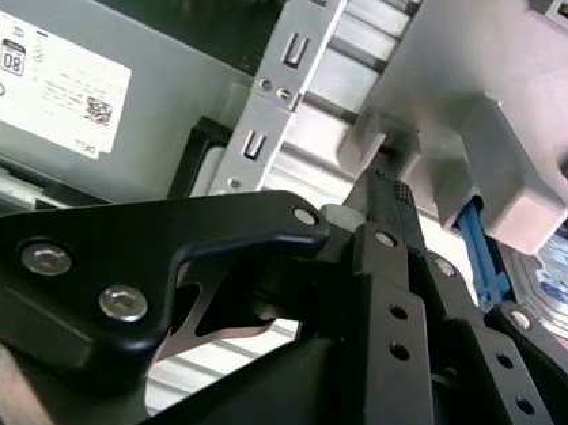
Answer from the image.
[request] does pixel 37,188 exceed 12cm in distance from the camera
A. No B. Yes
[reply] B.
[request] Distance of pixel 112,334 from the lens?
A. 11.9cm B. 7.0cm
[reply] B.
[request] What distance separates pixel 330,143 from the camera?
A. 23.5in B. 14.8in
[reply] B.
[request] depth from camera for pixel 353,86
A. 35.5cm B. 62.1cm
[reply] A.
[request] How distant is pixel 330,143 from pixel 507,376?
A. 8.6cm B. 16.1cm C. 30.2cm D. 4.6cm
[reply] C.
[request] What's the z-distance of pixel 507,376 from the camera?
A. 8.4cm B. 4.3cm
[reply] A.
